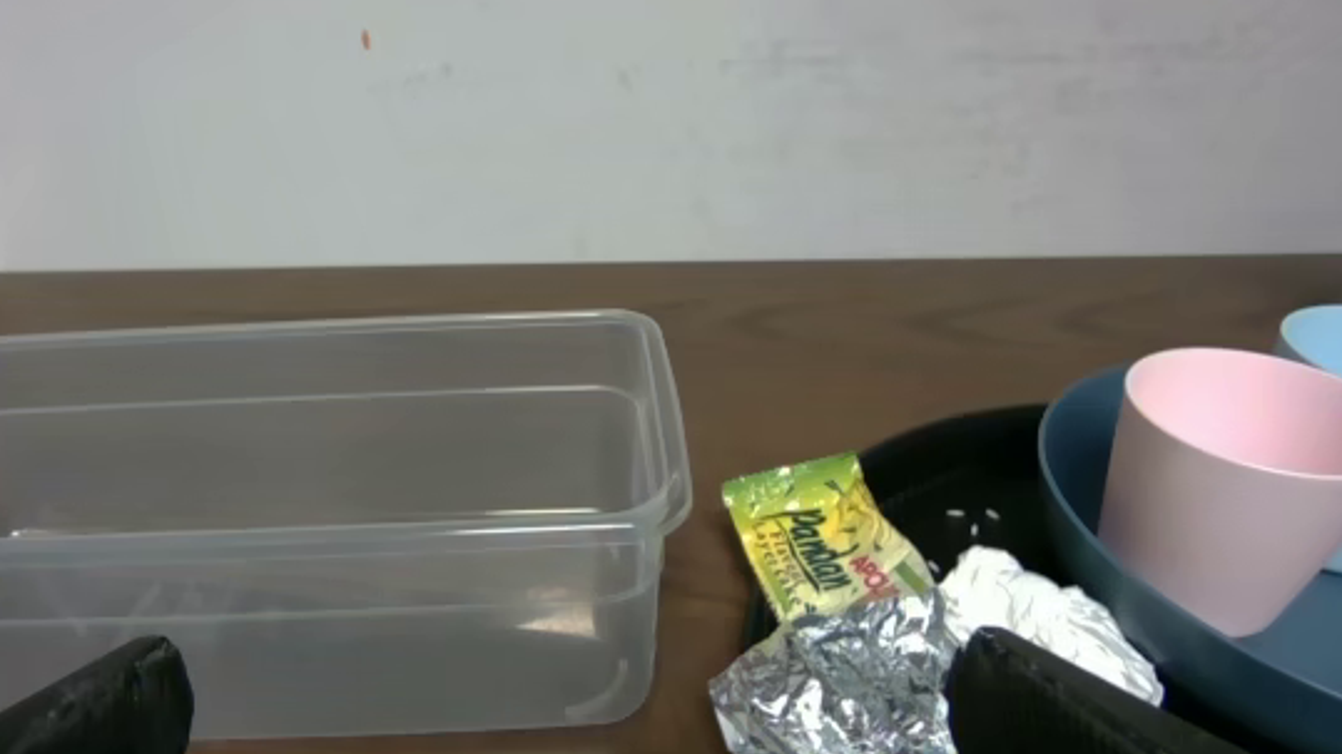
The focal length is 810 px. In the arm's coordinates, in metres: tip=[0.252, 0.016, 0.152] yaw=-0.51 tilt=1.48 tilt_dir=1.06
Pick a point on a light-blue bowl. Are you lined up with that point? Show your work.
Light-blue bowl: pixel (1320, 329)
Where the gripper would land if it went straight down: below the image
Gap right in the image ~ 0.282 m
Gap up in the image ~ 0.207 m
Image right, in the arm's axes = (cos(yaw), sin(yaw)) = (cos(-0.51), sin(-0.51)) = (0.873, -0.488)
Image up, in the arm's axes = (-sin(yaw), cos(yaw)) = (0.488, 0.873)
Move = gap right * image right + gap up * image up = 0.282 * (0.873, -0.488) + 0.207 * (0.488, 0.873) = (0.347, 0.043) m
Target = tip + move = (0.252, 0.016) + (0.347, 0.043) = (0.599, 0.059) m
Distance to move = sqrt(0.347**2 + 0.043**2) = 0.350 m
Lined up (within 0.02 m)? 0.350 >= 0.02, so no
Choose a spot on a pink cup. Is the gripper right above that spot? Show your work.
Pink cup: pixel (1231, 503)
Where the gripper would land if it went straight down: below the image
Gap right in the image ~ 0.200 m
Gap up in the image ~ 0.127 m
Image right, in the arm's axes = (cos(yaw), sin(yaw)) = (cos(-0.51), sin(-0.51)) = (0.873, -0.488)
Image up, in the arm's axes = (-sin(yaw), cos(yaw)) = (0.488, 0.873)
Move = gap right * image right + gap up * image up = 0.200 * (0.873, -0.488) + 0.127 * (0.488, 0.873) = (0.237, 0.013) m
Target = tip + move = (0.252, 0.016) + (0.237, 0.013) = (0.489, 0.029) m
Distance to move = sqrt(0.237**2 + 0.013**2) = 0.237 m
Lined up (within 0.02 m)? 0.237 >= 0.02, so no
